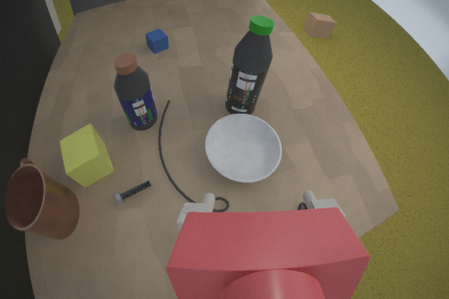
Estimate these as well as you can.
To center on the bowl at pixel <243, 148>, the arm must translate left.
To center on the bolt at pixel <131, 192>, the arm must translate left.
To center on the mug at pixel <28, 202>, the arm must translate left.
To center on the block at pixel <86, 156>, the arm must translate left.
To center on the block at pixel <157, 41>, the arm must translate left.
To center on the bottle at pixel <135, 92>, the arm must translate left.
